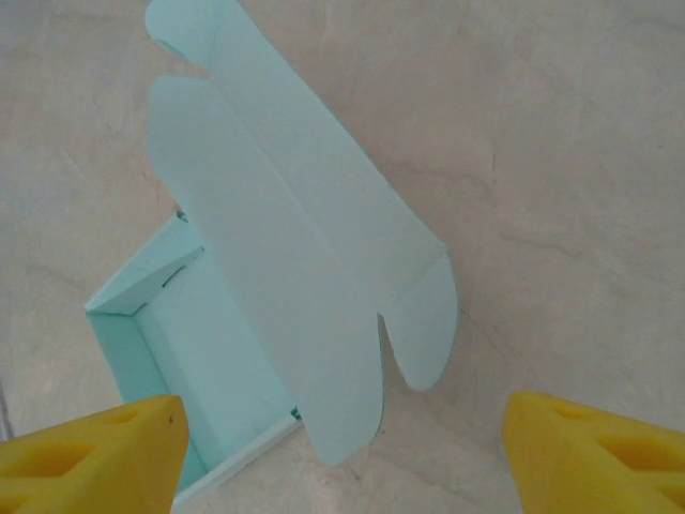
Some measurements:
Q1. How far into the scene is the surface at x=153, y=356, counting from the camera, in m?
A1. About 0.316 metres.

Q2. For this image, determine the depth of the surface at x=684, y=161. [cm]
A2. About 20.9 centimetres.

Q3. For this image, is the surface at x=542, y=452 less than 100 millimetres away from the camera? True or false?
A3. True.

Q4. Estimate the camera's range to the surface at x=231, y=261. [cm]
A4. About 22.7 centimetres.

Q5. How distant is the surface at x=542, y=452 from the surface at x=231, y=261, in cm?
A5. About 18.0 centimetres.

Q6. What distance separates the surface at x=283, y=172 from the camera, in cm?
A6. About 17.4 centimetres.

